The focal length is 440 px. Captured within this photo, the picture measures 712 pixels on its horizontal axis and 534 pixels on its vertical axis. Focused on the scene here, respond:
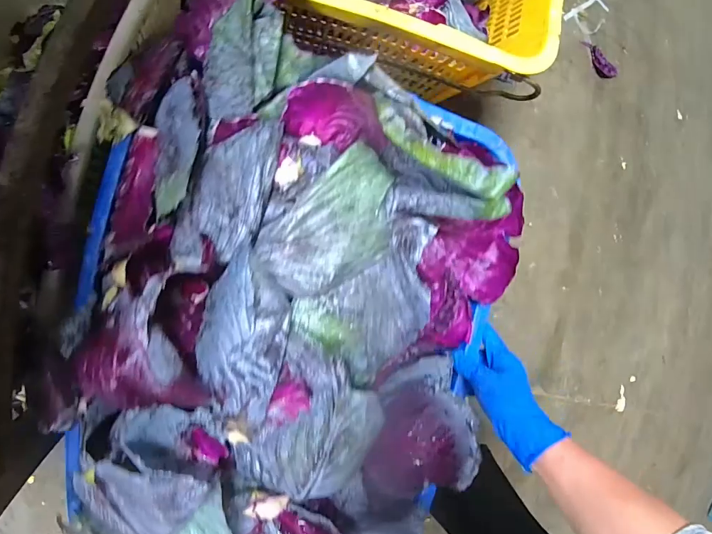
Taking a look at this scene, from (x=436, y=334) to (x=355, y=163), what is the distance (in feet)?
0.689

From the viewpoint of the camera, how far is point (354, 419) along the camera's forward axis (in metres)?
0.372

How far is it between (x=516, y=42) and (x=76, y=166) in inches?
22.83

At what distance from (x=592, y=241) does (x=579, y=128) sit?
26.9 centimetres

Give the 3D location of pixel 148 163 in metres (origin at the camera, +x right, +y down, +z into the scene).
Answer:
(-0.198, -0.104, 0.379)

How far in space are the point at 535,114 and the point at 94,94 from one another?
803 millimetres

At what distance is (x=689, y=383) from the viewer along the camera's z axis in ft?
3.629

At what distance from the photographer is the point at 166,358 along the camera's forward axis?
0.328 meters

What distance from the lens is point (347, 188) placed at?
0.406m

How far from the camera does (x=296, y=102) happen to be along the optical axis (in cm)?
38.6

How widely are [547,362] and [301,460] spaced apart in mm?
706

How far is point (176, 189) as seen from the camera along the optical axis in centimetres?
34.2

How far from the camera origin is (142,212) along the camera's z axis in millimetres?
368

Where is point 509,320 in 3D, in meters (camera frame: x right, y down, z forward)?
(0.308, 0.104, 0.844)

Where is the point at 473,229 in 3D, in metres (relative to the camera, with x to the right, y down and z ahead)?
(0.133, -0.045, 0.491)

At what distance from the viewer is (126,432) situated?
31.1cm

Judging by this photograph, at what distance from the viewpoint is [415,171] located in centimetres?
41.5
